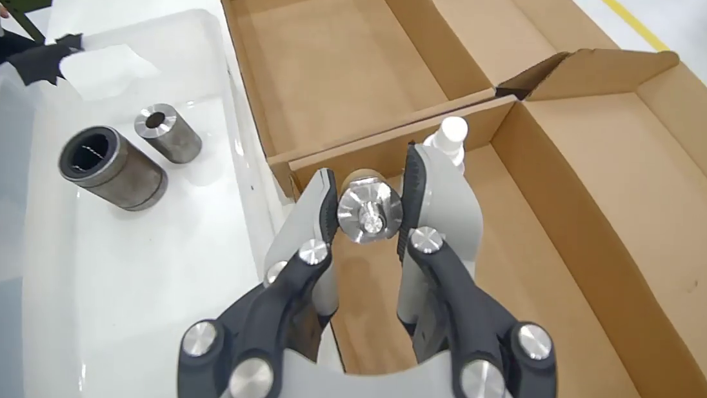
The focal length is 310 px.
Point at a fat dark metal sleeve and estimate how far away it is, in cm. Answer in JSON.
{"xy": [113, 168], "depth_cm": 23.5}
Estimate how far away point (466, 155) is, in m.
0.321
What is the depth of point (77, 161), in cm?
24.1
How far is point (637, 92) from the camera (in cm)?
35.1
